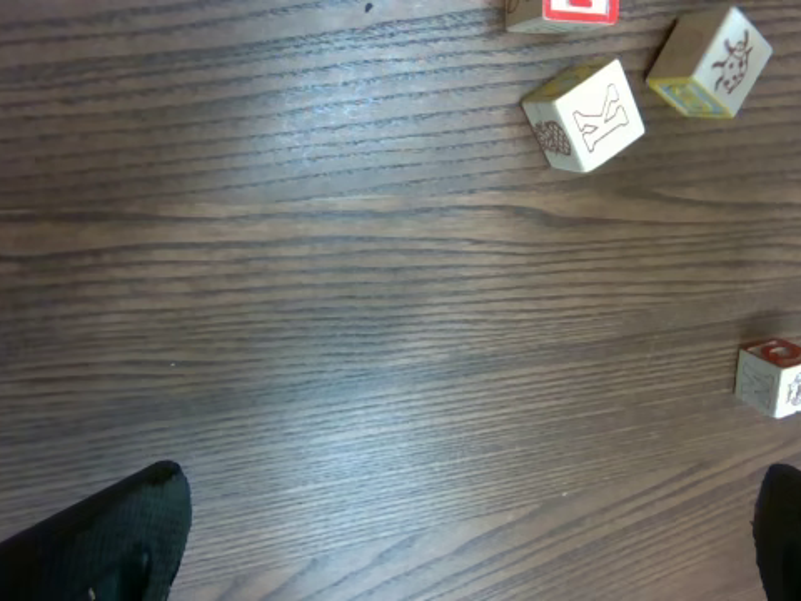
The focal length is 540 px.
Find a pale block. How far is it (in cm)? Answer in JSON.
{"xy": [583, 111], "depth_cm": 19.5}
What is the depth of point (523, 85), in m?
0.21
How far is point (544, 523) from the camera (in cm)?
29.3
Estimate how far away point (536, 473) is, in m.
0.28
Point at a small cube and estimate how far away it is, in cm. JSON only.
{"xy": [716, 52], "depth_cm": 20.6}
